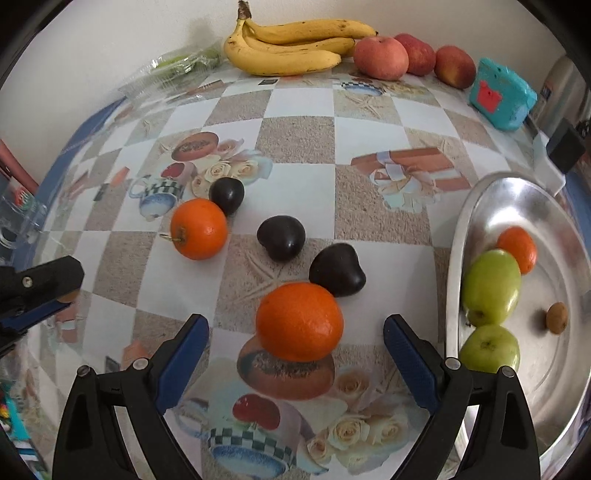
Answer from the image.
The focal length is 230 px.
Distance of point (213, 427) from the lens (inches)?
3.9in.
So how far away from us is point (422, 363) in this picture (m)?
About 0.068m from the camera.
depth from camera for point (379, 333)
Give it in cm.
It's roughly 11.4cm from the lens.
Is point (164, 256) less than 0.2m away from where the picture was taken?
yes
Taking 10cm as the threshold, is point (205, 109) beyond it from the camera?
yes
